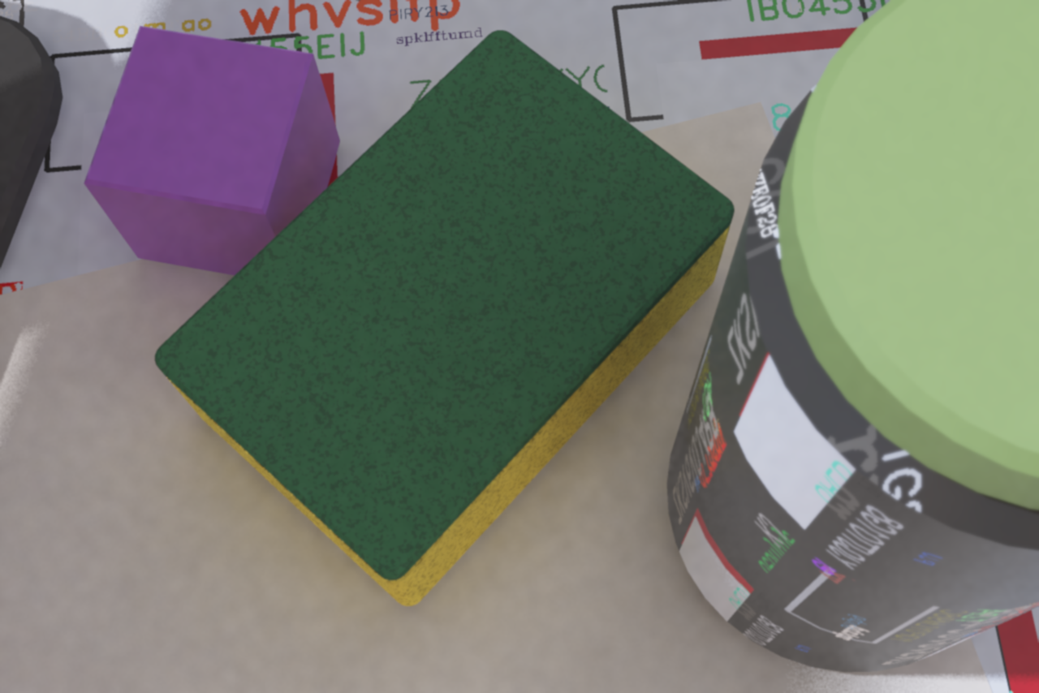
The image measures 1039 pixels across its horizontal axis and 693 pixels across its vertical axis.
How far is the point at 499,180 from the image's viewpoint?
284mm

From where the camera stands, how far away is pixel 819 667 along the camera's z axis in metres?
0.28

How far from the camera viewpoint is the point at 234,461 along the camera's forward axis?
0.998 ft

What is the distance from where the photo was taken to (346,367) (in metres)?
0.27

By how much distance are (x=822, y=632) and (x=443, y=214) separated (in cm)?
11.7

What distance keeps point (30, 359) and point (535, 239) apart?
130 mm

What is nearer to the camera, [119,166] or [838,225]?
[838,225]

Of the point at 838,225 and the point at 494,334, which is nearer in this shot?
the point at 838,225

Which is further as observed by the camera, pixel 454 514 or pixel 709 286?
pixel 709 286

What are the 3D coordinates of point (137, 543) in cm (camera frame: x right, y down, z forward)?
(-8.8, 4.5, 29.8)

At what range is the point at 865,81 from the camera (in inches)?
6.27

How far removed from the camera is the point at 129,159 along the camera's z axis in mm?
286

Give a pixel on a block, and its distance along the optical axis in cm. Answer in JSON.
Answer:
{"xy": [211, 148], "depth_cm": 28.6}

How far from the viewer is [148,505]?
301 mm

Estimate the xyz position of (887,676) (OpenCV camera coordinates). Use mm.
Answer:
(81, 72, 283)

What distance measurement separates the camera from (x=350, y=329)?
273mm

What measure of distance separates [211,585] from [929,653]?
15.6cm

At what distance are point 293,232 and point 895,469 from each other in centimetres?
15.9
